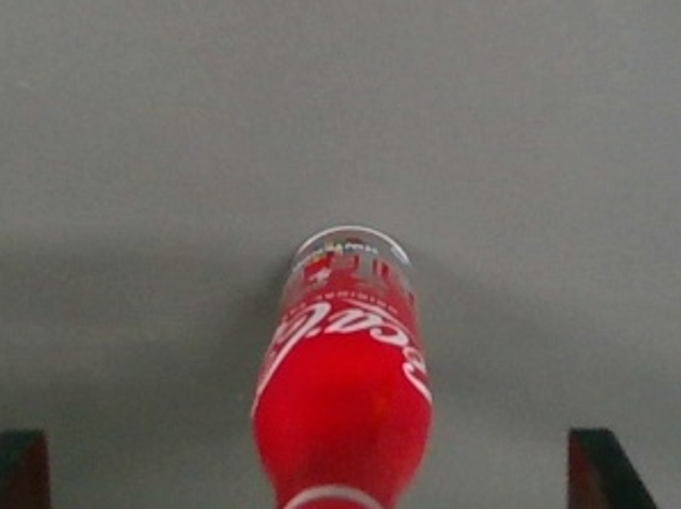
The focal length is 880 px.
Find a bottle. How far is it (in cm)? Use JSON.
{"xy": [343, 439], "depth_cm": 19.7}
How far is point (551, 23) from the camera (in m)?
0.337
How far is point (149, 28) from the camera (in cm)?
33.4
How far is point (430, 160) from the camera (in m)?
0.346
